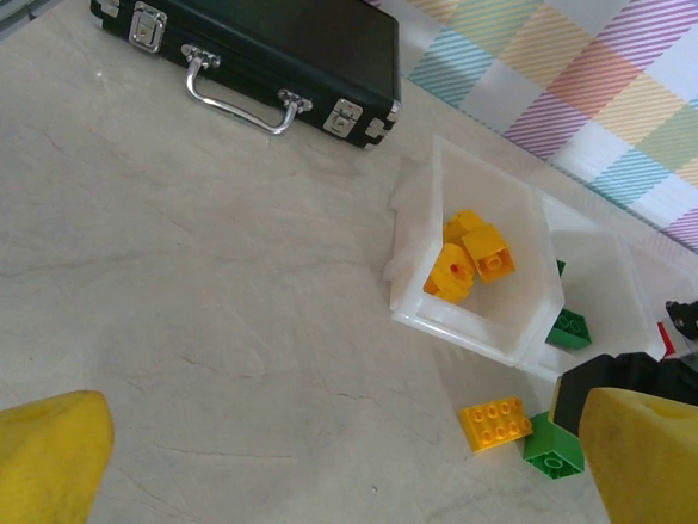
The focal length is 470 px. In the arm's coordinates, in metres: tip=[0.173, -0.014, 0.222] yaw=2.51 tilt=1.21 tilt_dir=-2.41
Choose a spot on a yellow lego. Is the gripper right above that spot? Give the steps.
Yellow lego: pixel (494, 423)
Spot straight below the gripper: below the picture
Gap right in the picture ≈ 0.242 m
Gap up in the picture ≈ 0.094 m
Picture right, in the arm's axes = (cos(yaw), sin(yaw)) = (cos(2.51), sin(2.51)) = (-0.807, 0.590)
Picture up, in the arm's axes = (-sin(yaw), cos(yaw)) = (-0.590, -0.807)
Move = gap right × picture right + gap up × picture up = 0.242 × (-0.807, 0.590) + 0.094 × (-0.590, -0.807) = (-0.251, 0.067) m
New position = tip + move = (0.173, -0.014) + (-0.251, 0.067) = (-0.078, 0.053) m
Distance to move = √((-0.251)² + 0.067²) = 0.260 m
Lined up (within 0.02 m)? 0.260 ≥ 0.02, so no
